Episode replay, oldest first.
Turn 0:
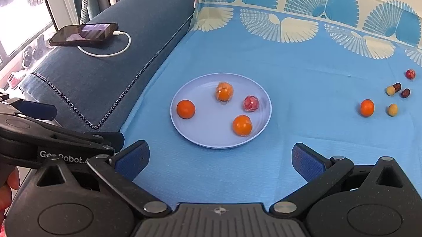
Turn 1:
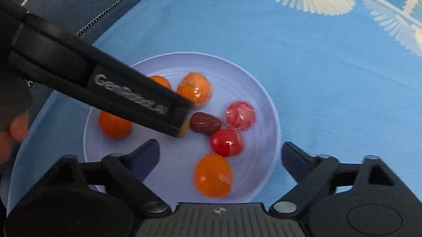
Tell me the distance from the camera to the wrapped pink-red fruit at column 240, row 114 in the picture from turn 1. I'd estimate 0.219 m.
